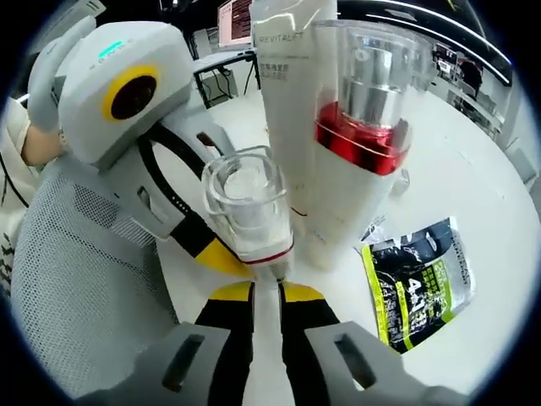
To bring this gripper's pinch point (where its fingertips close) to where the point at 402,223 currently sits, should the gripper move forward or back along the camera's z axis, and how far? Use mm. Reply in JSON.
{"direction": "forward", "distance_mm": 28}

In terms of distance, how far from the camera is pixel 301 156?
4.01 inches

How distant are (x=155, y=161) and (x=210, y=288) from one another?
0.12 m

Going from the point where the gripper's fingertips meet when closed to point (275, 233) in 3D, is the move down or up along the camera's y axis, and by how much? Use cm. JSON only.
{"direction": "up", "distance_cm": 4.2}

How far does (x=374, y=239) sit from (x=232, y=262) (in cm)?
13.5

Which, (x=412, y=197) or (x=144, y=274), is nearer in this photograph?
(x=412, y=197)

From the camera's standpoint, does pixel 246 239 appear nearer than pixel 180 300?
Yes

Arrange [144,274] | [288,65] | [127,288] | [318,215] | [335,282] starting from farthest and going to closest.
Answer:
1. [144,274]
2. [127,288]
3. [335,282]
4. [318,215]
5. [288,65]

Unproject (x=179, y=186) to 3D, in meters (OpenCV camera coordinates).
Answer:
(-0.132, -0.025, 0.245)

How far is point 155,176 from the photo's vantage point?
95 millimetres

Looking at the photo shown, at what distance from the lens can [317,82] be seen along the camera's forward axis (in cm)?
6.3

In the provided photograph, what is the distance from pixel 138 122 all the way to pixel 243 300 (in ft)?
0.34

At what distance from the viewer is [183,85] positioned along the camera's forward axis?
71mm

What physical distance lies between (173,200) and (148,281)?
18.6 cm

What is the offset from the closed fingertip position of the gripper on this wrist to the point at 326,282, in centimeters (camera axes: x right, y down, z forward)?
(4.0, 1.5, 1.2)

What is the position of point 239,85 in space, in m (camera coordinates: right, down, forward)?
(-0.303, -1.257, 1.601)

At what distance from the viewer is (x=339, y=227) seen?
9.1 cm

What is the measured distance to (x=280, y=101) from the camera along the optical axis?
8.7 cm

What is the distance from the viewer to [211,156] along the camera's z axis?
0.360 feet

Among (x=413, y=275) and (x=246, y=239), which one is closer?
(x=246, y=239)

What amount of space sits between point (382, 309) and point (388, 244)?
6.7 cm

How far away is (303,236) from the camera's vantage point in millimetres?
170

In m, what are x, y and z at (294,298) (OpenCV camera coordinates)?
(0.014, 0.051, 0.085)

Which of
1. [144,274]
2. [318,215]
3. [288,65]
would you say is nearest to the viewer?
[288,65]

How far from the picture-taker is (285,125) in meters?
0.10

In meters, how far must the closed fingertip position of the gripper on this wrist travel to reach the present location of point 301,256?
0.04

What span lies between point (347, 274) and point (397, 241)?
0.07 meters
